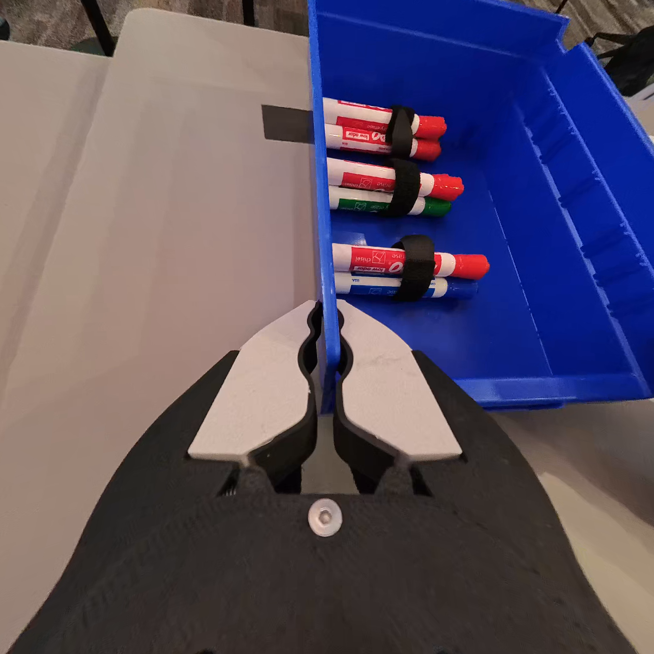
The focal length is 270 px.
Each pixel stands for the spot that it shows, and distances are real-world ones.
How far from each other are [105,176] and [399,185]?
23.0 cm

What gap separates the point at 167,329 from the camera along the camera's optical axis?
0.596 feet

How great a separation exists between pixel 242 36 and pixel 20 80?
9.33 inches

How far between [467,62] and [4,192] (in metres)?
0.422

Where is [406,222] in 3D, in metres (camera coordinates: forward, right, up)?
(0.247, 0.072, 0.094)

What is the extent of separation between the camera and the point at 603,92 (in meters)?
0.191

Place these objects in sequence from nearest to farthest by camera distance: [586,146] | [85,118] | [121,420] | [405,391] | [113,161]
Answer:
1. [405,391]
2. [121,420]
3. [586,146]
4. [113,161]
5. [85,118]

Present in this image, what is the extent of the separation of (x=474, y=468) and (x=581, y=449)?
21.8cm

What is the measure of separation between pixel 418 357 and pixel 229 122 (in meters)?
0.290

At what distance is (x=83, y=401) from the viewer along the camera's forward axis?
0.159 metres

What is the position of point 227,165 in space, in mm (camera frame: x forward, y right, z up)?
(240, -87, 141)

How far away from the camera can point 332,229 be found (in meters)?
0.232

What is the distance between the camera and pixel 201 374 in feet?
0.575

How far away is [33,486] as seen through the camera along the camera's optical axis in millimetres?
142

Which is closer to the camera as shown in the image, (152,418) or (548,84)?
(152,418)

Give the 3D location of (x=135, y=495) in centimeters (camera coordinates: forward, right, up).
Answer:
(5.5, -3.9, -3.4)

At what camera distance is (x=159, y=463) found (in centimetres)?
6.1

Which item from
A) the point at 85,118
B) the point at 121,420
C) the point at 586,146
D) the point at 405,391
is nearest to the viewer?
the point at 405,391

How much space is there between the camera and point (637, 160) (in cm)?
17.3

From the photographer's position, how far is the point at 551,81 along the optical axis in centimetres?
22.3

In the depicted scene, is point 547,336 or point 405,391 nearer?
point 405,391

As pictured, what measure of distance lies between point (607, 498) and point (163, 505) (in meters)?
0.279

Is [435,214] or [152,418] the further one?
[435,214]
